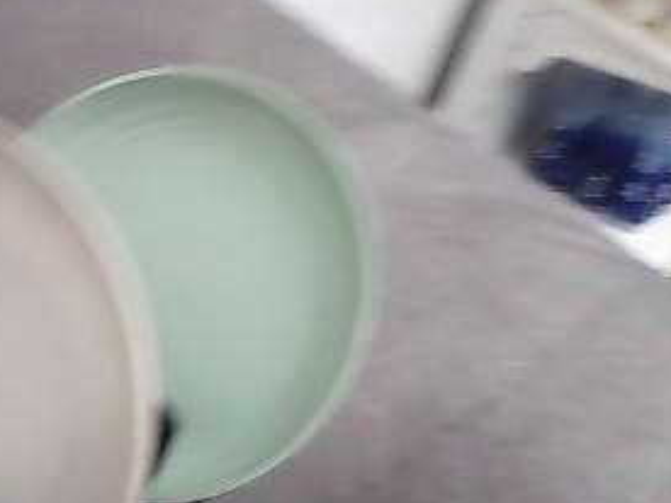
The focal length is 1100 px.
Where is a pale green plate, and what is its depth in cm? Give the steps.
Pixel: (234, 202)
Opposite edges: (167, 68), (289, 452)
Size in the image = sqrt((289 - 167)^2 + (452 - 68)^2) = 403 px
Actual size ≈ 18.7 cm
Distance from the camera = focal length * actual size / size in the image = 1100 * 18.7 / 403 = 51.0 cm
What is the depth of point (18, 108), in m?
0.76
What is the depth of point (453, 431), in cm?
68.2
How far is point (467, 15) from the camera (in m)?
1.72
